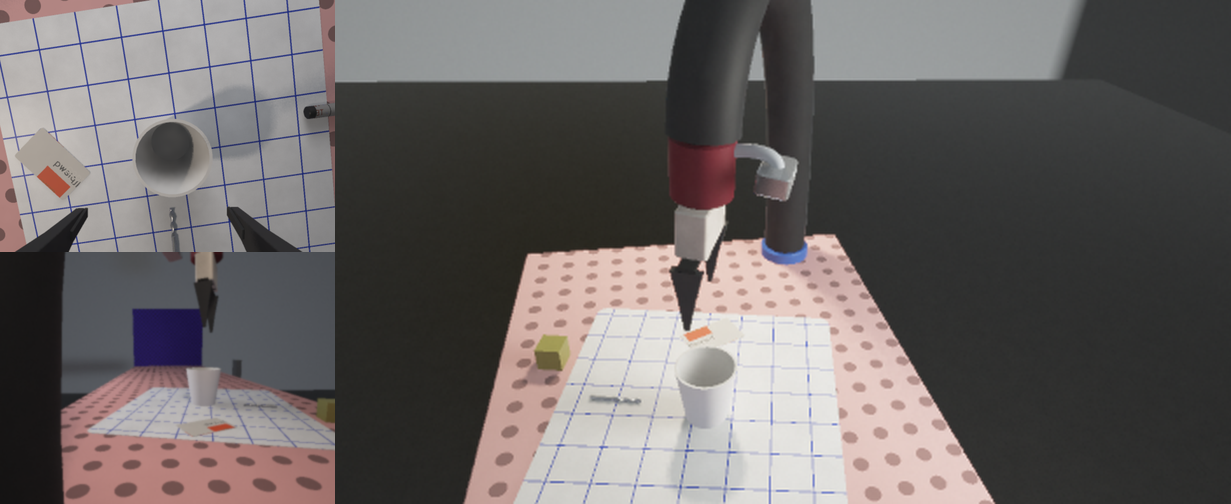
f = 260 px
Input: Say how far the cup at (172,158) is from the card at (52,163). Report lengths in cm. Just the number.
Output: 16
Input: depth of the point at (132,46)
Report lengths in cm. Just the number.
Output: 32
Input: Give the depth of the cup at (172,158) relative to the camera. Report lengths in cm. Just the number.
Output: 34
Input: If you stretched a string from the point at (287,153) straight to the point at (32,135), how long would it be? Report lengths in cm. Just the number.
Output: 33
